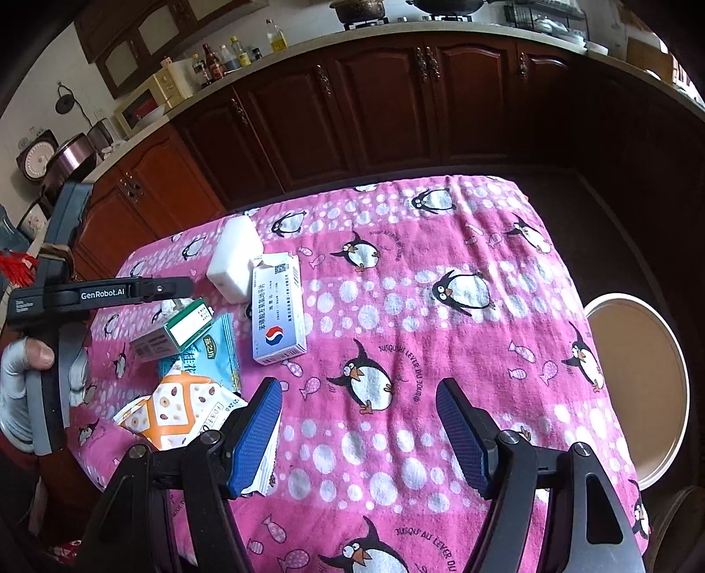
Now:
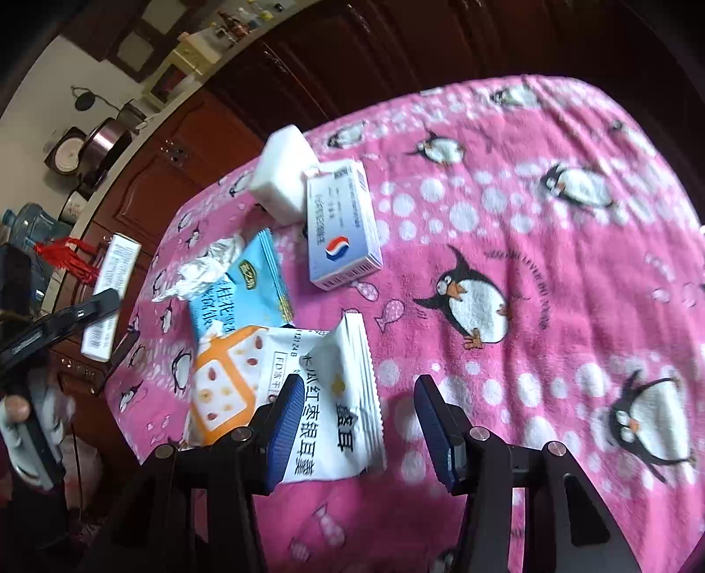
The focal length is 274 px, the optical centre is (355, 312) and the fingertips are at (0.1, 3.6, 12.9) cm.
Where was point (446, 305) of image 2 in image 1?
[348, 384]
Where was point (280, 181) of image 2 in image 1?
[232, 271]
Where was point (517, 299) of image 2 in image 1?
[399, 381]
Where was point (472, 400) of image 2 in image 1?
[365, 447]
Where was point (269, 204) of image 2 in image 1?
[222, 287]
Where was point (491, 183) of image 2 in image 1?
[393, 288]
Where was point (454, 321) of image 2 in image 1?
[354, 395]
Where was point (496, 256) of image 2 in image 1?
[388, 349]
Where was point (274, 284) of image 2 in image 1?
[229, 359]
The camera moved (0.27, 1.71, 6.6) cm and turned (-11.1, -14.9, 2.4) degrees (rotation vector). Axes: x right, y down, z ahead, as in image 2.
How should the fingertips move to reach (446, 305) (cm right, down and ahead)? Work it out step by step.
Same point in image 1: (348, 384)
Lens distortion: too large to triangulate
Depth: about 13.8 cm
Right of the camera: about 4.8 cm
Down from the camera: about -0.4 cm
From the fingertips = (right, down, depth) - fingertips = (4.8, -0.4, 13.8) - (0.1, 3.6, 12.9) = (4.7, -4.0, 0.9) cm
Between the fingers? no
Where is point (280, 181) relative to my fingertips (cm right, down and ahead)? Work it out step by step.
Same point in image 1: (232, 271)
Lens distortion: too large to triangulate
Depth: about 19.4 cm
Right of the camera: about -5.9 cm
Down from the camera: about -10.5 cm
From the fingertips = (right, down, depth) - fingertips = (-5.9, -10.5, 19.4) - (0.1, 3.6, 12.9) = (-6.0, -14.1, 6.5) cm
Between the fingers? no
